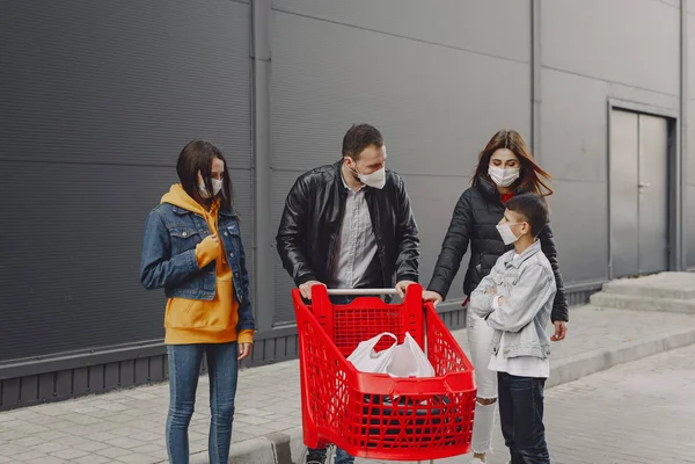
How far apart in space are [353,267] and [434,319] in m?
0.79

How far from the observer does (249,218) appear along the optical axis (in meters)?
8.40

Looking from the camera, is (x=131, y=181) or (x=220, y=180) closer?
(x=220, y=180)

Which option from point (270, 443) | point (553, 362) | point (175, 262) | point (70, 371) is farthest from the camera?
point (553, 362)

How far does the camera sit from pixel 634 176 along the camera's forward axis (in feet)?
48.6

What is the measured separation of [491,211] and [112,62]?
3.68 meters

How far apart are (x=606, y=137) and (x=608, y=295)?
2477mm

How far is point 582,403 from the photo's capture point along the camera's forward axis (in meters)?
7.65

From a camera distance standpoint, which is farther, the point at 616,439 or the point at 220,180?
the point at 616,439

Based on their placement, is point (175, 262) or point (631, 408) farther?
point (631, 408)

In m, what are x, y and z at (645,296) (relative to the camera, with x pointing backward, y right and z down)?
(-13.40, 4.51, 0.97)

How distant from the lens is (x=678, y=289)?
42.8 feet

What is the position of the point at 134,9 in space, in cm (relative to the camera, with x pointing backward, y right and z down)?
(-737, -177, -185)

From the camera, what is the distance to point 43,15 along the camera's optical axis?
22.2 ft

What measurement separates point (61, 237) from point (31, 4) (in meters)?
1.78

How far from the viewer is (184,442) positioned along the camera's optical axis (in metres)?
4.34

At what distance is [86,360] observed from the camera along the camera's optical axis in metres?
7.03

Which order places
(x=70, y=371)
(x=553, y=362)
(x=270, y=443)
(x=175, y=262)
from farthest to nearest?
(x=553, y=362), (x=70, y=371), (x=270, y=443), (x=175, y=262)

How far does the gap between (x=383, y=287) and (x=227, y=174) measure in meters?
1.07

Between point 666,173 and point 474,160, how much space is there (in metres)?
6.24

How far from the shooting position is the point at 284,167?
8680 mm

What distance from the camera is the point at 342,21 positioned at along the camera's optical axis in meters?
9.27

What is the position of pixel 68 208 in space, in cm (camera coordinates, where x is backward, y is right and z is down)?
(-693, -218, -19)
